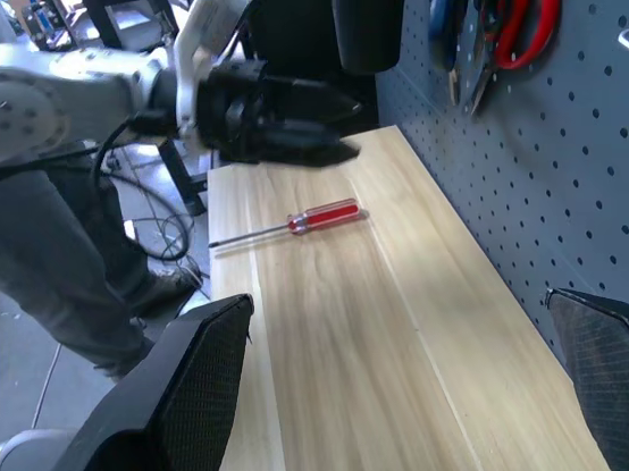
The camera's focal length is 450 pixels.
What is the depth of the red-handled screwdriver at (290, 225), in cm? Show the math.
Actual span: about 18.0 cm
Endpoints: (210, 247), (359, 207)
Span in pixels = sqrt((359 - 210)^2 + (247 - 207)^2) = 154 px
Distance from the camera = focal length * actual span / span in pixels = 450 * 18.0 / 154 = 52.6 cm
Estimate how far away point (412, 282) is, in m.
0.44
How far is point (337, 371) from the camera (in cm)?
38.3
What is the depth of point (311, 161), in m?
0.29
